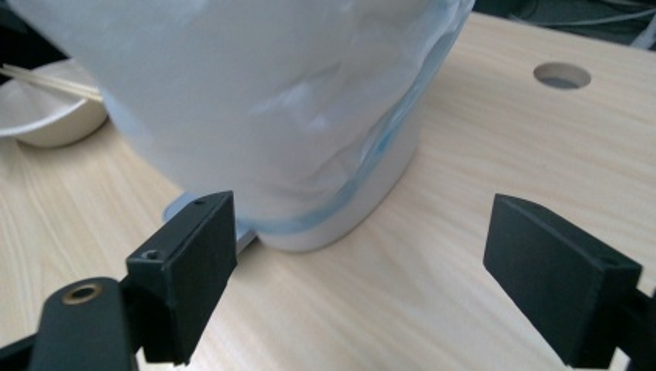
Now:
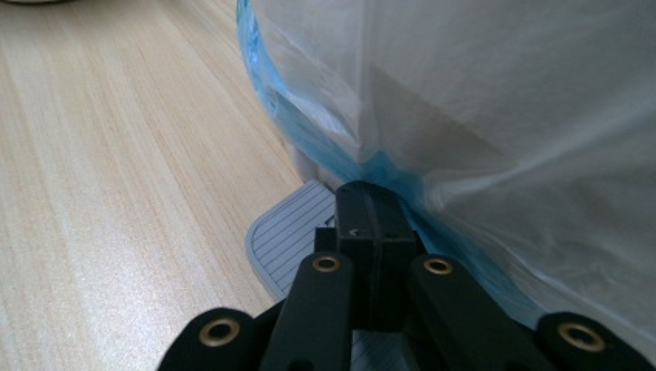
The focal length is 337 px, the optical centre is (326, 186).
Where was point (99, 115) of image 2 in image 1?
[109, 193]
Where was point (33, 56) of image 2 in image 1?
[73, 173]
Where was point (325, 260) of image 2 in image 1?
on the gripper
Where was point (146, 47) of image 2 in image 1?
[127, 153]
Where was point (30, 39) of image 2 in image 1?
[70, 165]
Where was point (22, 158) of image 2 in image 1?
[78, 222]
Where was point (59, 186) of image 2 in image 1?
[96, 229]
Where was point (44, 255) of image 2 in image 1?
[94, 257]
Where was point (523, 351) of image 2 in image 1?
on the gripper
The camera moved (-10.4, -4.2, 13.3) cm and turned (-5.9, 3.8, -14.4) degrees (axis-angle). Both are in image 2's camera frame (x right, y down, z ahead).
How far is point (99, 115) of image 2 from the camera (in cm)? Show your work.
In image 1: (109, 193)
Lens distortion: small
With the camera's turn undone = (109, 193) rotated by (5.9, -3.8, 14.4) degrees = (83, 98)
Disparity in y = 98 − 115 = -17 px
Pixels from centre = 98 − 186 = -88 px
Depth = (focal length × move down − pixels from centre × move ahead) / disparity = (337 × (-4.2) − (-88) × 13.3) / (-17) = (-1415.4 − (-1170.4)) / (-17) = -245 / (-17) = 14.4 cm
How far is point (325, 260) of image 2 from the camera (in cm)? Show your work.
In image 1: it moves with the camera, so can't triangulate
Estimated depth ≈ 6.9 cm
